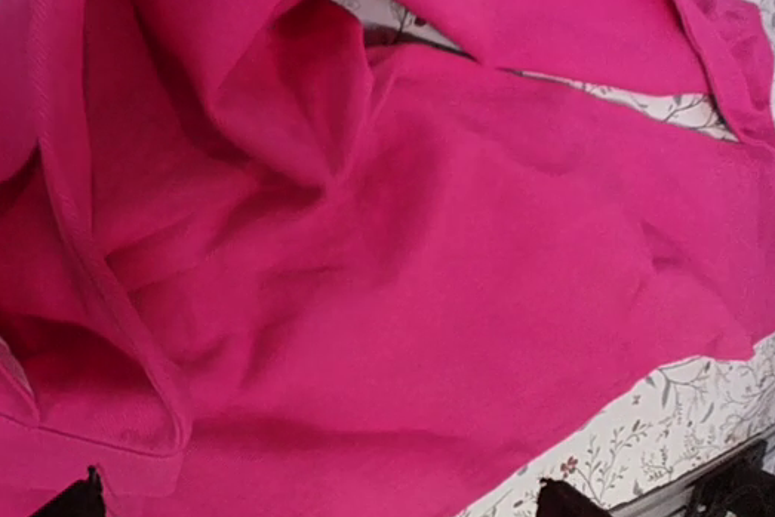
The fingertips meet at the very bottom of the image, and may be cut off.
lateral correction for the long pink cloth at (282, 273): left
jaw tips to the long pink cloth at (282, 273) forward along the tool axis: 140 mm
